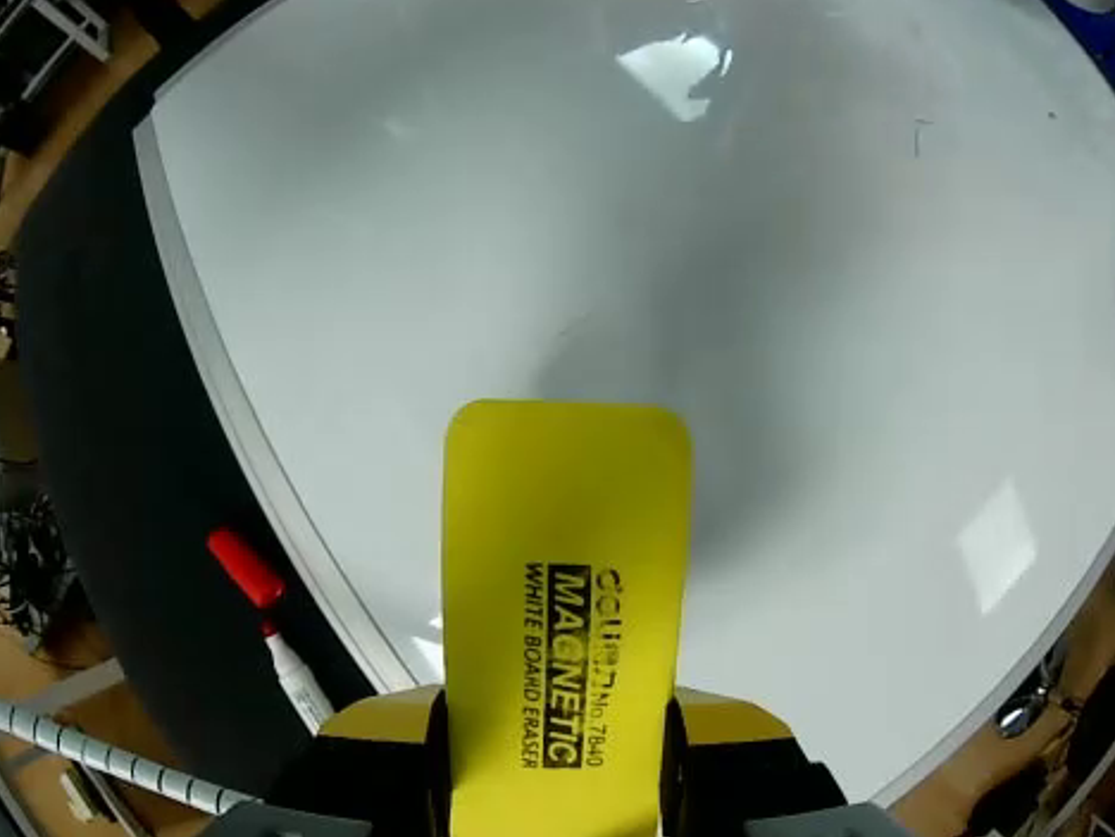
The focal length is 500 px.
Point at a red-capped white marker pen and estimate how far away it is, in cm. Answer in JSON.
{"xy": [301, 685], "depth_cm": 17.9}
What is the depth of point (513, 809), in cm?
8.6
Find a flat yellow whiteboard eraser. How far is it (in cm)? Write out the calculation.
Location: (565, 611)
Edges: (439, 631), (680, 639)
Apparent size = sqrt((680 - 439)^2 + (639 - 631)^2) = 241 px
Real size: about 4.5 cm
Distance from the camera = focal length * real size / apparent size = 500 * 4.5 / 241 = 9.3 cm
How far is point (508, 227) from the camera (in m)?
0.17
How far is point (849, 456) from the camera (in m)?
0.17
